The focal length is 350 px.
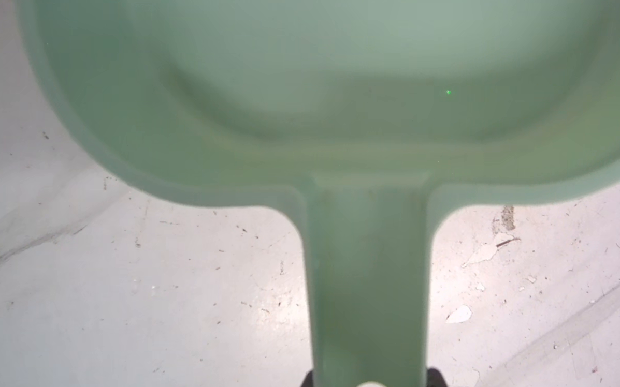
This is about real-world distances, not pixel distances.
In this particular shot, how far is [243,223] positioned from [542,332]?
220mm

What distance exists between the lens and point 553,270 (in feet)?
0.725

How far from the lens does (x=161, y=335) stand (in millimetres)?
219

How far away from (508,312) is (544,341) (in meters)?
0.039

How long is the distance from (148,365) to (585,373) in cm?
30.3

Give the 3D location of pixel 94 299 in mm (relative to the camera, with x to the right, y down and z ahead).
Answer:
(-113, 54, 215)

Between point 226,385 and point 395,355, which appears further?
point 226,385

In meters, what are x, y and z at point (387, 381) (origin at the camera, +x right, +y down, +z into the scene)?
(0.016, 0.035, 0.069)

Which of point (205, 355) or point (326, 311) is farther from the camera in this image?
point (205, 355)

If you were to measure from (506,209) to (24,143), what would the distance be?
0.269m

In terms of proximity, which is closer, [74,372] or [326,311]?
[326,311]

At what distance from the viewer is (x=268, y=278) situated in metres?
0.216

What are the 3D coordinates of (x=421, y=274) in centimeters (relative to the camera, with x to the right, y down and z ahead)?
(2.2, 1.5, 6.5)

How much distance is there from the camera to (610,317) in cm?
22.8

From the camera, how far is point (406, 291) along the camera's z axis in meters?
0.066

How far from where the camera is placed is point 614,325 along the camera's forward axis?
0.229m

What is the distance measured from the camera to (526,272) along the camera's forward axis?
22.0 centimetres

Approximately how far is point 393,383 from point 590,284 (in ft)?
0.808

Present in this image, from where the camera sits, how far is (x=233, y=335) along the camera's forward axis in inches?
8.68

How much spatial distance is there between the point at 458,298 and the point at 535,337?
0.072 metres

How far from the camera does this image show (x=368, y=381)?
70mm
